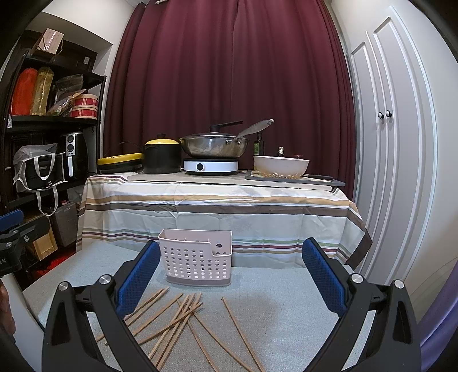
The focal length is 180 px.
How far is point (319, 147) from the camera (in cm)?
99.3
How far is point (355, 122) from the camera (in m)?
0.789
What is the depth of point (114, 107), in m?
0.991
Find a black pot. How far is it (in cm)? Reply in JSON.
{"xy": [161, 154], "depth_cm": 77.6}
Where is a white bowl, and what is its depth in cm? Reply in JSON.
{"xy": [268, 166], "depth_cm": 64.2}
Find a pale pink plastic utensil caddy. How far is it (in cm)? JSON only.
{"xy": [196, 257], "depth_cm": 40.8}
